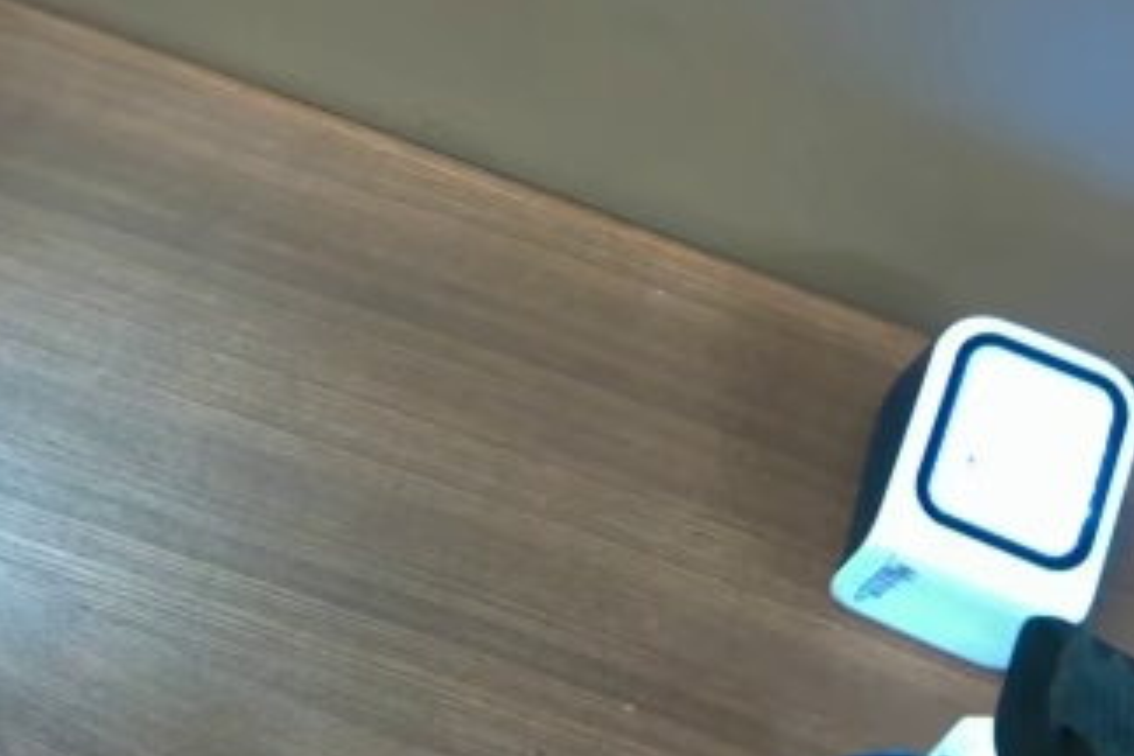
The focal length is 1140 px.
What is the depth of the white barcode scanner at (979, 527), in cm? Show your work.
Real span ~ 13.8 cm
Opposite edges: (945, 647), (1036, 335)
Span in the image = sqrt((1036 - 945)**2 + (647 - 335)**2) = 325 px
Distance from the camera = focal length * real span / span in the image = 1140 * 13.8 / 325 = 48.4 cm
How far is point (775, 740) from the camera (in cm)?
46.6
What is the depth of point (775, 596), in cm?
49.9
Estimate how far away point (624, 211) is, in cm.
59.8
